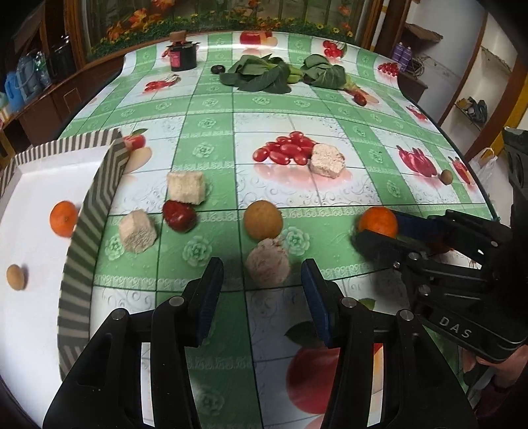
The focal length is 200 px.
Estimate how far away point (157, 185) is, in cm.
15.9
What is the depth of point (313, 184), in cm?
17.5
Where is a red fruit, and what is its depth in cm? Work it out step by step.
Pixel: (279, 158)
Edges: (269, 154), (289, 162)
Apparent size = sqrt((289 - 269)^2 + (162 - 154)^2) = 22 px
Real size: about 2.1 cm
Distance from the camera = focal length * real size / apparent size = 200 * 2.1 / 22 = 19.1 cm
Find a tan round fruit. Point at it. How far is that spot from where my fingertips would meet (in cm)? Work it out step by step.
Where the fingertips would meet: at (261, 268), depth: about 13.1 cm
Tan round fruit: at (263, 218), depth: about 12.7 cm
Forward = object depth - fingertip depth = 12.7 - 13.1 = -0.4 cm
Right of the fingertips: about 0.1 cm
Down from the fingertips: about -3.3 cm
Distance = sqrt(forward^2 + right^2 + down^2) = sqrt((-0.4)^2 + 0.1^2 + (-3.3)^2) = 3.3 cm
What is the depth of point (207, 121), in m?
0.21
